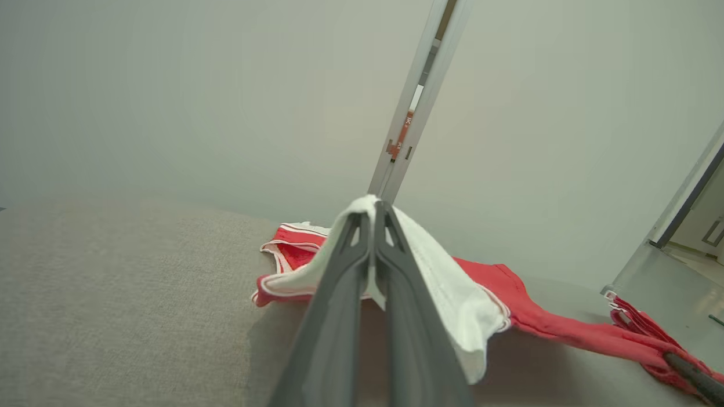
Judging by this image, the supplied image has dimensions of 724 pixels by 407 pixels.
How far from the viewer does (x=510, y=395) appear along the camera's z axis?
10.81 inches

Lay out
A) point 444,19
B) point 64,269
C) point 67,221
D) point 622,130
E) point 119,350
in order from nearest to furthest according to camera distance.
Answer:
1. point 119,350
2. point 64,269
3. point 67,221
4. point 444,19
5. point 622,130

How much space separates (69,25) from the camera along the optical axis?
0.52 m

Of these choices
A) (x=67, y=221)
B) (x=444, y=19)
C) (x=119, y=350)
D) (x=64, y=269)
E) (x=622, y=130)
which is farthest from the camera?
(x=622, y=130)

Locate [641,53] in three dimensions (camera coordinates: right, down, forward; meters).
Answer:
(0.730, -0.393, 0.689)

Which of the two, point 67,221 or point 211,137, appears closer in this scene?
point 67,221

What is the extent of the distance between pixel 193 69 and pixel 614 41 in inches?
39.64

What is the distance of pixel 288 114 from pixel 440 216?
0.49 m

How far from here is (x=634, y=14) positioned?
25.44 inches

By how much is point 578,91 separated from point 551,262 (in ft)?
1.78

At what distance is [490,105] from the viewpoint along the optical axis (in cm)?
69.7

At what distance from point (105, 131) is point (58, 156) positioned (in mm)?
138

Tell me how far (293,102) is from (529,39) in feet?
1.88

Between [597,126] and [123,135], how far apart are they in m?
1.20

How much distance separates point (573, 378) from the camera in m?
0.32

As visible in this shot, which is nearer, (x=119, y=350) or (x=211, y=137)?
(x=119, y=350)

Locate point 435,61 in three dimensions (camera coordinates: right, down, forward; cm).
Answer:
(16.9, -32.8, 64.0)

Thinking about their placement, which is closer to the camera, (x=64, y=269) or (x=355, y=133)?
(x=64, y=269)

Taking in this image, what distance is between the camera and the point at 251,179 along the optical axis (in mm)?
702

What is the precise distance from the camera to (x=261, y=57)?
596 millimetres

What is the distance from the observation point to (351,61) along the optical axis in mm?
623

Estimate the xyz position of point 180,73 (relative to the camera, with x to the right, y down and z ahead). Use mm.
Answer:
(-390, -279, 587)

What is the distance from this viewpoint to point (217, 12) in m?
0.55
